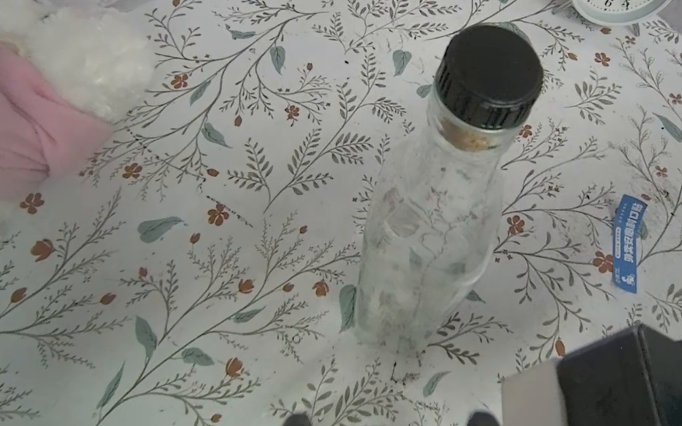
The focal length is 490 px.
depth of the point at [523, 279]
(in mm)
373
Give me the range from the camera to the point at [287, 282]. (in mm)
378
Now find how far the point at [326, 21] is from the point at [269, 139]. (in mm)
136
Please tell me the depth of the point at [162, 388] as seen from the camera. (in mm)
354
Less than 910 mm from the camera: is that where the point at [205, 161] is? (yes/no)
yes
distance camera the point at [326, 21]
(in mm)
473
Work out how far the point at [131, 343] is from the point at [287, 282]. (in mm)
109
